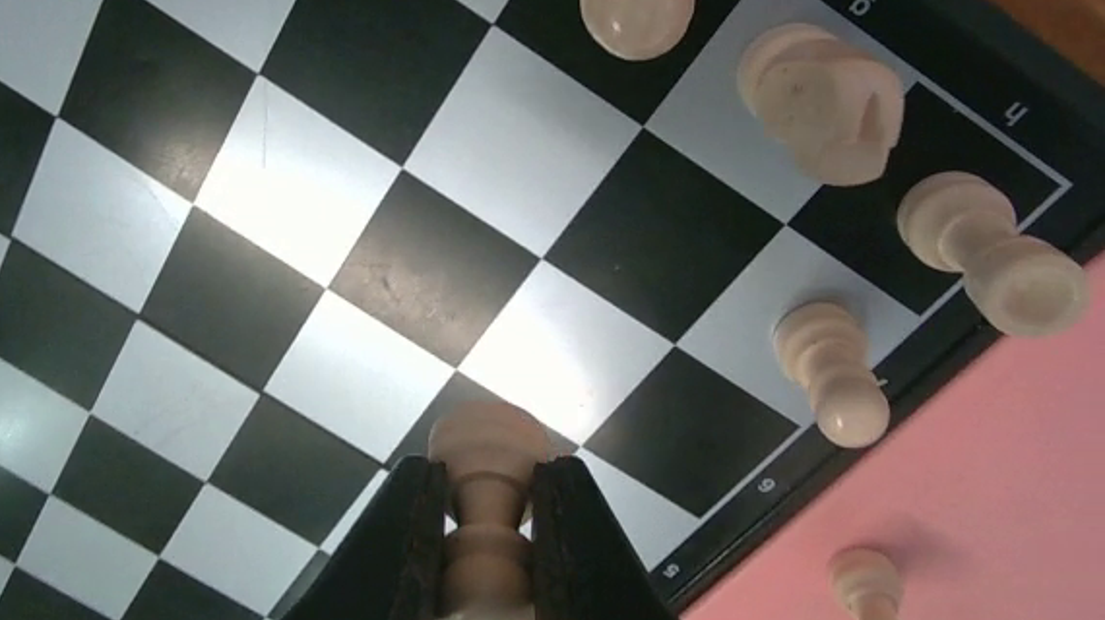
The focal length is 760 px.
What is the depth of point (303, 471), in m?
0.174
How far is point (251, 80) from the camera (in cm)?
14.0
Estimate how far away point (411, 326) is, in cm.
15.5
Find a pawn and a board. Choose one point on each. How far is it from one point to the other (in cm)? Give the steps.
Pawn: pixel (956, 221), depth: about 12.0 cm
Board: pixel (237, 196), depth: about 15.0 cm
Difference in the image plane: about 12.4 cm
Depth difference = 15.0 - 12.0 = 3.0 cm
Straight-line distance = sqrt(difference in the image plane^2 + depth difference^2) = sqrt(12.4^2 + 3.0^2) = 12.8 cm
